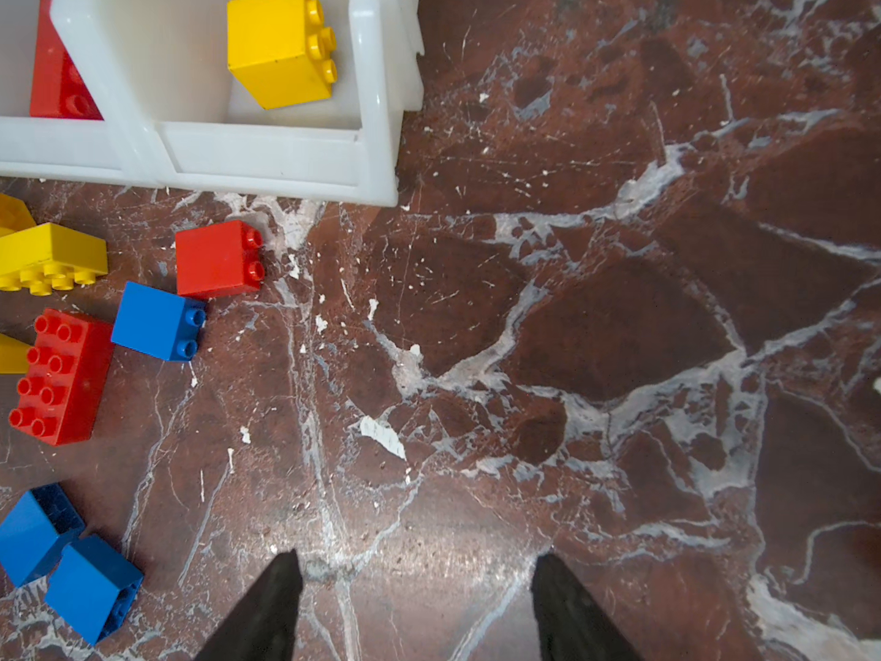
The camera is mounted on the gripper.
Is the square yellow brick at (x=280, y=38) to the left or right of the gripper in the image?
left
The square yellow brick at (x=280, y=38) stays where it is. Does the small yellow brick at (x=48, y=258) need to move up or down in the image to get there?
up
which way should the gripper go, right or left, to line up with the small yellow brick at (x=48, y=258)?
left
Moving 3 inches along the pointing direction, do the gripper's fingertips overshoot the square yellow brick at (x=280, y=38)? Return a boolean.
false
